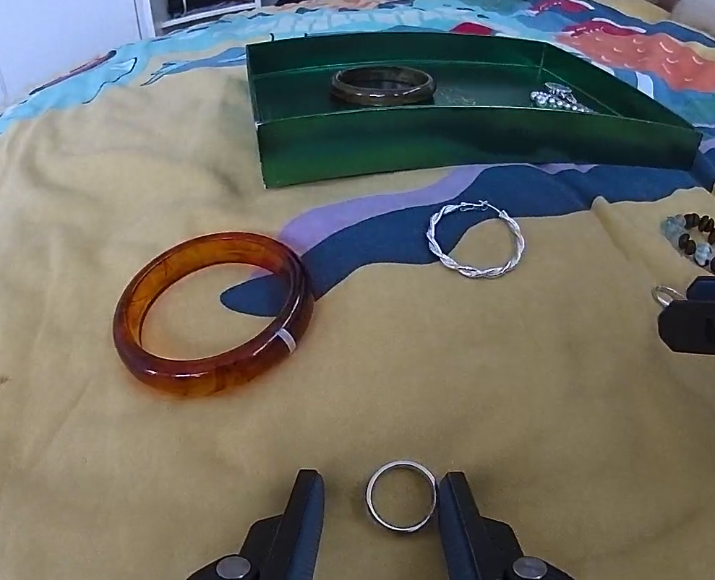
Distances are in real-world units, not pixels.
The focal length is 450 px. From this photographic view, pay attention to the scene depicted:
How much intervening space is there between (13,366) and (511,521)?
0.615 feet

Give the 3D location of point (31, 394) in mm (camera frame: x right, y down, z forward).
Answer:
(-122, 32, 130)

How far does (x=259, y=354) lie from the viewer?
13.7 cm

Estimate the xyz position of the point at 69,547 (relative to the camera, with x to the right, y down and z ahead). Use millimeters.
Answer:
(-85, 68, 91)

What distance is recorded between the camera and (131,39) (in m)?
1.680

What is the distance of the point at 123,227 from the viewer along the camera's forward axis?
0.202 metres

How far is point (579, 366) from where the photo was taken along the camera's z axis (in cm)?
13.2

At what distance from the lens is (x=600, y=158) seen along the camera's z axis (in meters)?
0.237

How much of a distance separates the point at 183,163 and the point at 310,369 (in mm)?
167

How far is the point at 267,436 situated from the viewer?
0.121 meters

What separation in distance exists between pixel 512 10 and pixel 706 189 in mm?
657

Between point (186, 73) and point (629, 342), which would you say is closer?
point (629, 342)

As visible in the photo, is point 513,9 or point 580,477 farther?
point 513,9

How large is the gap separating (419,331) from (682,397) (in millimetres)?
97

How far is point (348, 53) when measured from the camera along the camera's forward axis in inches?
14.40

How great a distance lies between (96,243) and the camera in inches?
7.68

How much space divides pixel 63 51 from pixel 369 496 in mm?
2460

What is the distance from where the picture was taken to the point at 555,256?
0.556ft

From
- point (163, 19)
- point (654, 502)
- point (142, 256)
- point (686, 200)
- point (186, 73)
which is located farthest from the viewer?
point (163, 19)

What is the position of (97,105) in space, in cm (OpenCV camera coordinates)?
(-26.3, -20.1, 37.3)

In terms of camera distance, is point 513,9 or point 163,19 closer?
point 513,9

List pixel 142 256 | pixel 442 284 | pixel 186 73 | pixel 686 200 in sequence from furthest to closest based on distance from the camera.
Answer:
pixel 186 73 > pixel 686 200 > pixel 142 256 > pixel 442 284

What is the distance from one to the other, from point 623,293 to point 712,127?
31.7 cm
